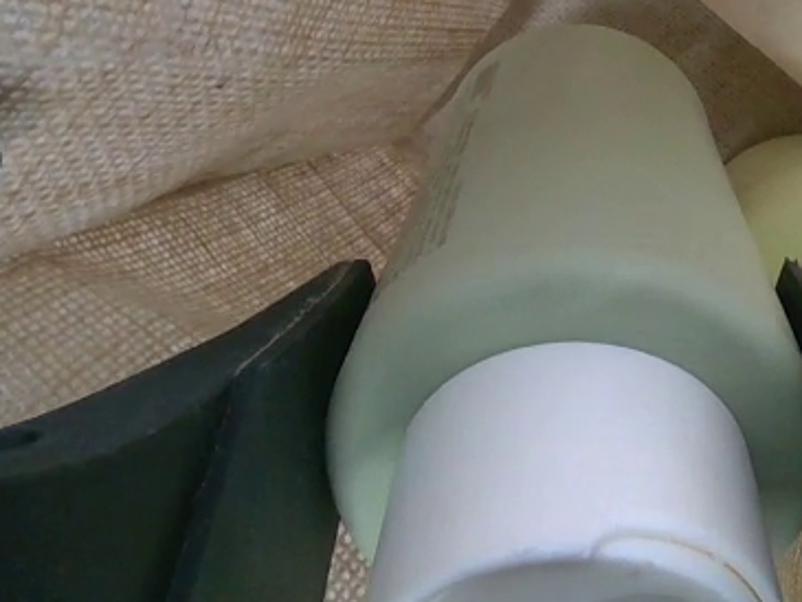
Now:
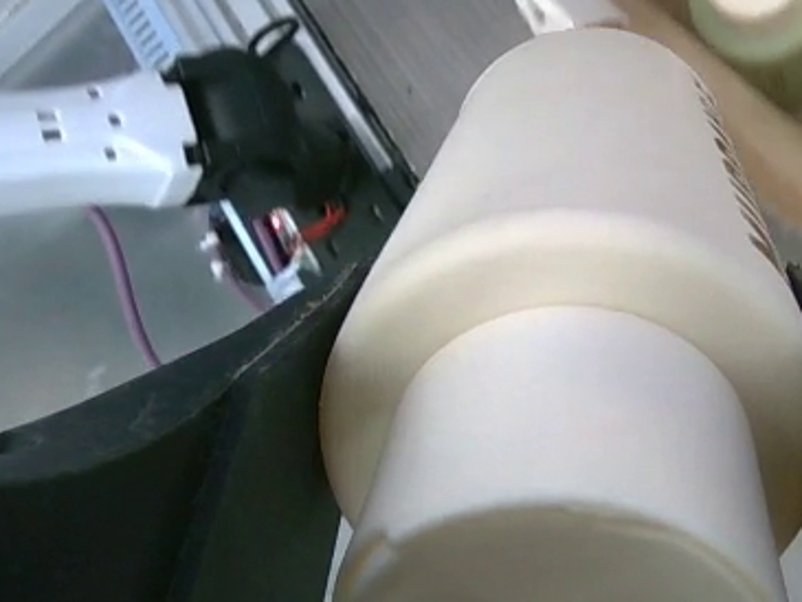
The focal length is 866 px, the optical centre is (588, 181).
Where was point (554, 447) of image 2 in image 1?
moved
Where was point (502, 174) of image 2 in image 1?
moved
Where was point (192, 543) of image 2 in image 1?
on the gripper
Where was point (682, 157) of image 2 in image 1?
moved
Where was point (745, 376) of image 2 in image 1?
moved
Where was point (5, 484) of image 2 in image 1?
on the gripper
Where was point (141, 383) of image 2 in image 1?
on the gripper
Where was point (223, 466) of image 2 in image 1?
on the gripper
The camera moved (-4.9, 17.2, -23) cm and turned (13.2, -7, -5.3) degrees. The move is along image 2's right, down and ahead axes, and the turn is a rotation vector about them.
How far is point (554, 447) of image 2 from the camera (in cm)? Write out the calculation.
Match in image 1: it moved, so can't triangulate
Depth by eye ≈ 8.1 cm
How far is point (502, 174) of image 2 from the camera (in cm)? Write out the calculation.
Match in image 1: it moved, so can't triangulate
Depth by eye ≈ 11.6 cm
